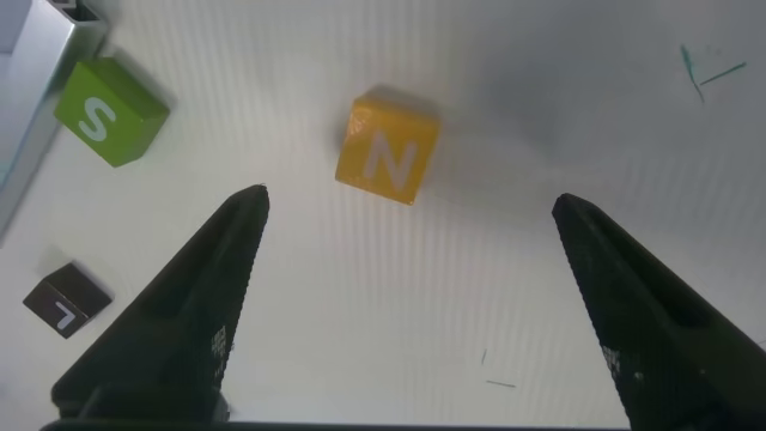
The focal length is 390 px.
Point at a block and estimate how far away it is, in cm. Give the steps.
Location: (110, 111)
Opposite edges: (82, 141), (134, 80)
Span in pixels = √((134 - 82)² + (141 - 80)²) = 80 px
Real span ≈ 3.2 cm
Distance from the camera = focal length · real span / span in pixels = 390 · 3.2 / 80 = 15.6 cm
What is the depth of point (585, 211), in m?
0.11
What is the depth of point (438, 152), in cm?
14.3
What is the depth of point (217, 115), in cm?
15.3
